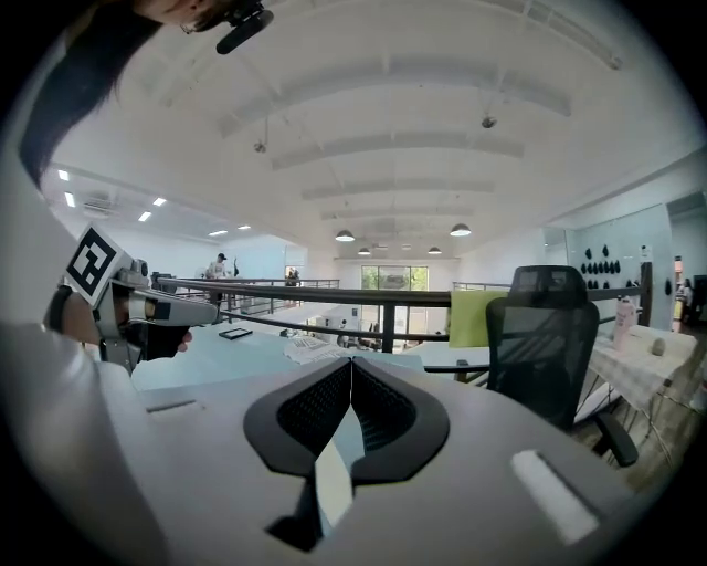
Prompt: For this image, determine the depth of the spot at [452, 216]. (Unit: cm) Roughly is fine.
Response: 482

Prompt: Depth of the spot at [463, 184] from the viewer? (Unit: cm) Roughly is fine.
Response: 354

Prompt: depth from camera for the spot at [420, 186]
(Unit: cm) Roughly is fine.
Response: 389

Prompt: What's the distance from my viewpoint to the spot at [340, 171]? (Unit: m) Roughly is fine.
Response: 3.76

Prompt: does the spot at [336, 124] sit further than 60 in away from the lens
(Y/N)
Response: Y

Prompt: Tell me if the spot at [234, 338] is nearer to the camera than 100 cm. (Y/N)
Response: Y

